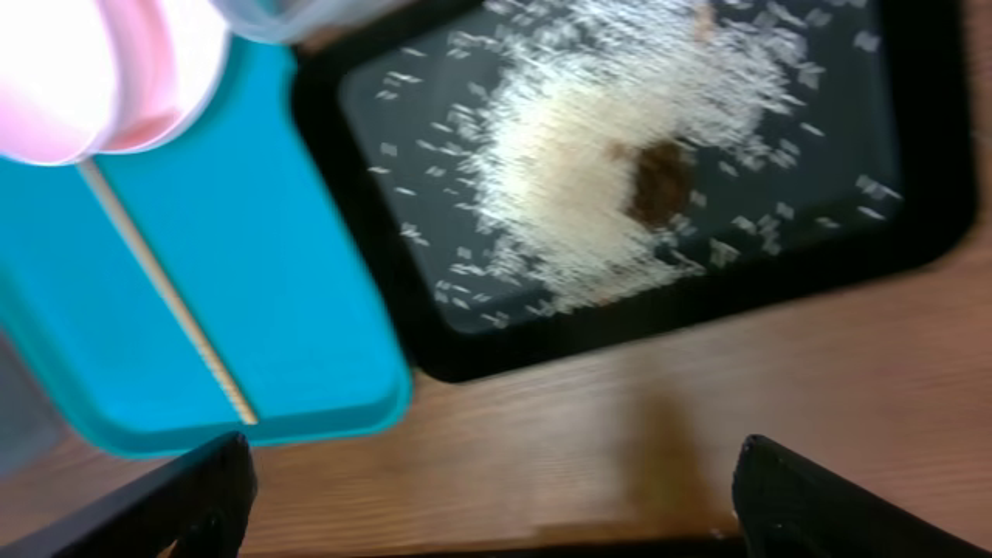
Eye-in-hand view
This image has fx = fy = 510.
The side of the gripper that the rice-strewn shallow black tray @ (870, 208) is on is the right.
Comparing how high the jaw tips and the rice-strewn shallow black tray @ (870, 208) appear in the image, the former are lower.
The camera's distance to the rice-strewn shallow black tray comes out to 25 centimetres.
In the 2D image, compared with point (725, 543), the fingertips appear higher.
